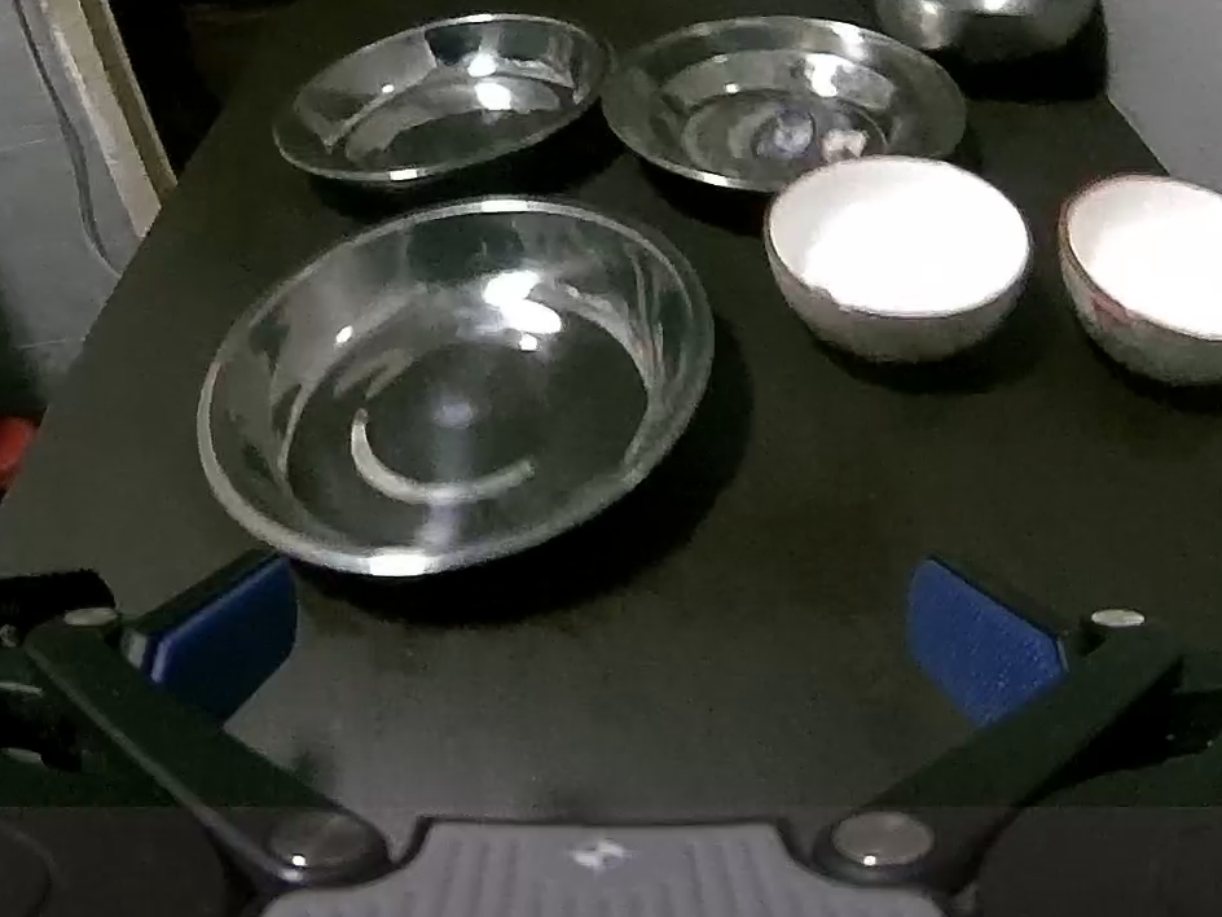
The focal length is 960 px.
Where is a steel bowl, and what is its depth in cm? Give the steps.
Location: (464, 378)
Edges: (202, 465), (707, 307)
Apparent size = sqrt((707 - 202)**2 + (465 - 307)**2) = 529 px
True size ~ 16.2 cm
Depth = focal length * true size / apparent size = 960 * 16.2 / 529 = 29.4 cm
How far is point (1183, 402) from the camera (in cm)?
27.5
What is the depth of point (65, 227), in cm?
106.2
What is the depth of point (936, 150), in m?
0.366
